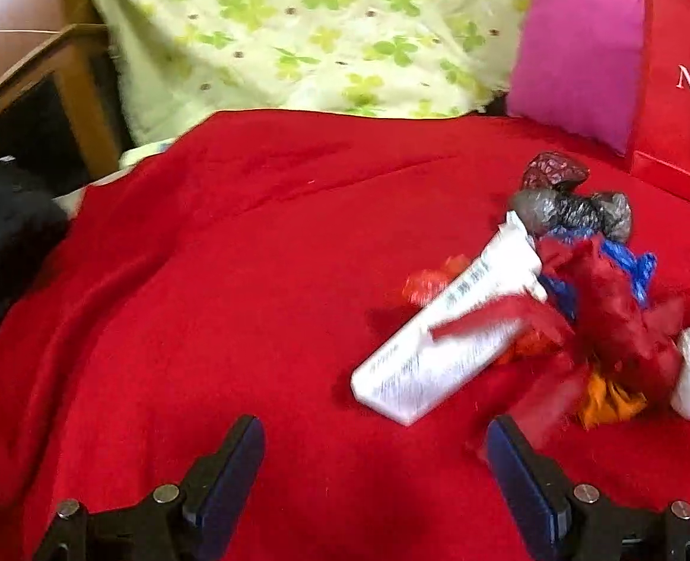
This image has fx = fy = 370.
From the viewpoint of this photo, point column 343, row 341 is 254 mm away.
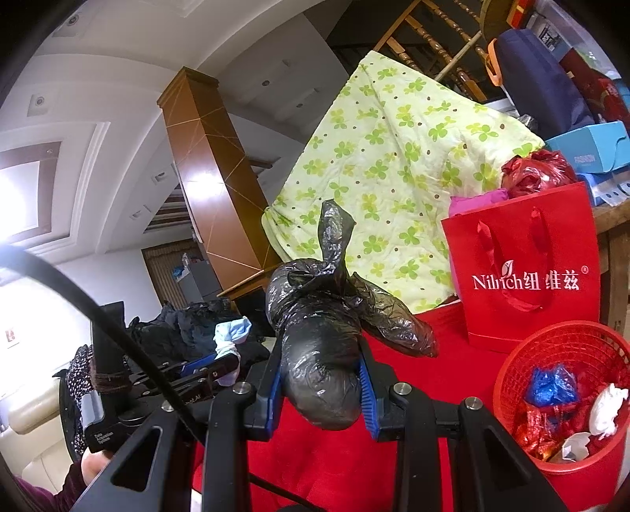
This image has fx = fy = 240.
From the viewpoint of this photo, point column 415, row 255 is 1101 mm away.
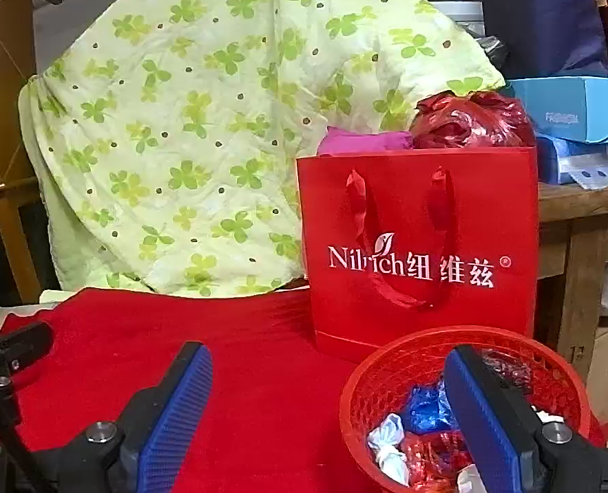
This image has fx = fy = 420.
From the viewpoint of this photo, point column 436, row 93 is 723 mm away.
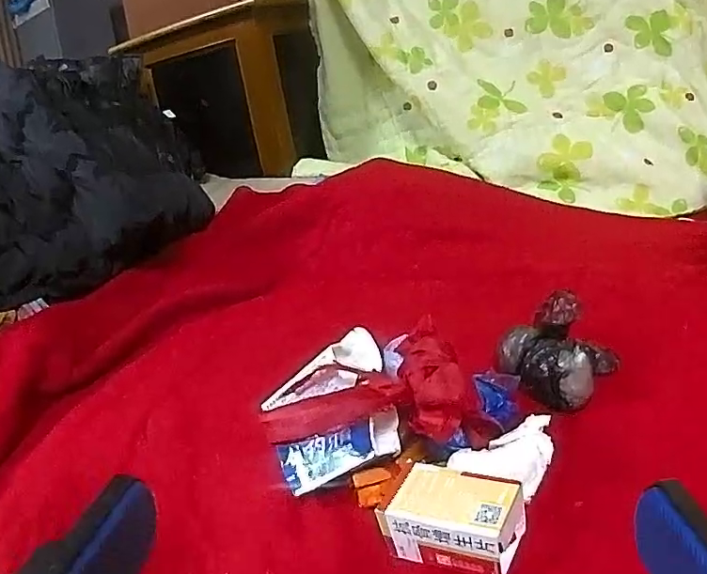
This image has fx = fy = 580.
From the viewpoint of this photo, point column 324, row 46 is 1222 mm away.
